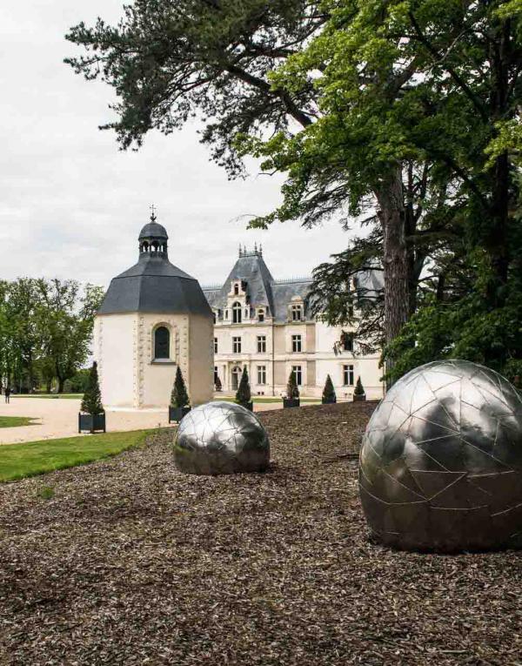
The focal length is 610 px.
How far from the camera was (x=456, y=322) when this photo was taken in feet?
32.9

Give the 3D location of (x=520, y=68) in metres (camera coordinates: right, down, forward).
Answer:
(4.42, -4.50, 10.46)

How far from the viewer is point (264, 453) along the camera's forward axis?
9875mm

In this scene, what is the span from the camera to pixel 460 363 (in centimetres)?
621

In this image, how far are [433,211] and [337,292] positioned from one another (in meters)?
8.50

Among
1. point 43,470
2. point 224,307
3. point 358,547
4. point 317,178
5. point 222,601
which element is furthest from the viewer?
point 224,307

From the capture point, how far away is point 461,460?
18.0 ft

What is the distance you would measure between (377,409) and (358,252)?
14.9 meters

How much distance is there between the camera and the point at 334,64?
9.13 meters

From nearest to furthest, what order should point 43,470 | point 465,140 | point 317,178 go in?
point 465,140
point 43,470
point 317,178

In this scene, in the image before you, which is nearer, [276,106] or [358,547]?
[358,547]

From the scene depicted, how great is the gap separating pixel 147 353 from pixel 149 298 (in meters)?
3.06

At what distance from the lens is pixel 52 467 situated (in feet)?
39.5

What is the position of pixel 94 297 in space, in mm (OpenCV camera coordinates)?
(-17393, -3724, 64125)

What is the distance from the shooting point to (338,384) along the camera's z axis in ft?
175

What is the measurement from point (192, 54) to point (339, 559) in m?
12.9

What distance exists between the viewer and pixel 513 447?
5.52 meters

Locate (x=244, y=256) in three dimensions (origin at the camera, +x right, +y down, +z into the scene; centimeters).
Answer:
(-159, -758, 6078)

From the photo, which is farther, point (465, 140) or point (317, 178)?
point (317, 178)

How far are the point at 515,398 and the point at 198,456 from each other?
17.1 feet

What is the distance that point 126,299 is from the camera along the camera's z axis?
3403cm

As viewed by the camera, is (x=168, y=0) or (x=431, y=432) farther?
(x=168, y=0)

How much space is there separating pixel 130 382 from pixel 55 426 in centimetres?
947
